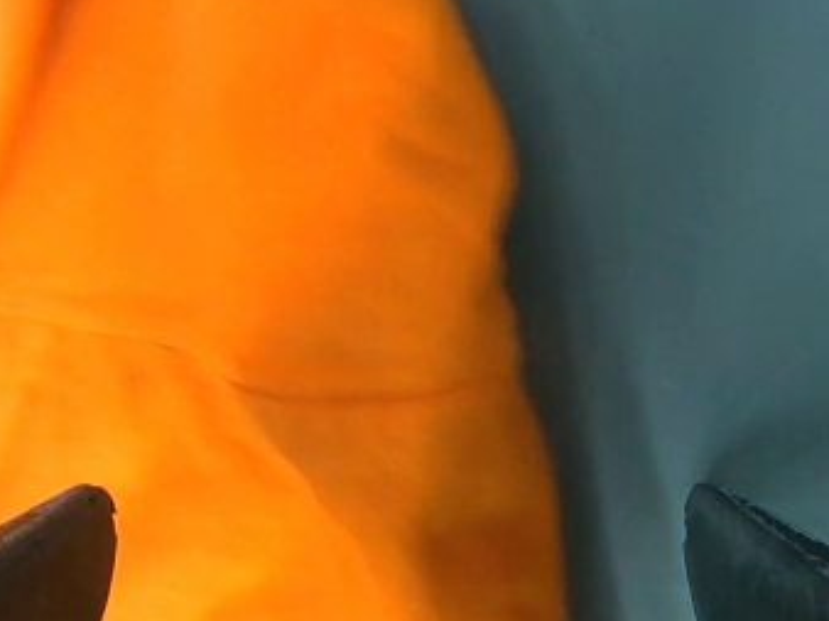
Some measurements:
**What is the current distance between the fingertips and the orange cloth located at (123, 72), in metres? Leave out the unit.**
0.088

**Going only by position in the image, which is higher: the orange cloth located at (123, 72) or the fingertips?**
the orange cloth located at (123, 72)

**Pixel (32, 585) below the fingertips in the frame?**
yes

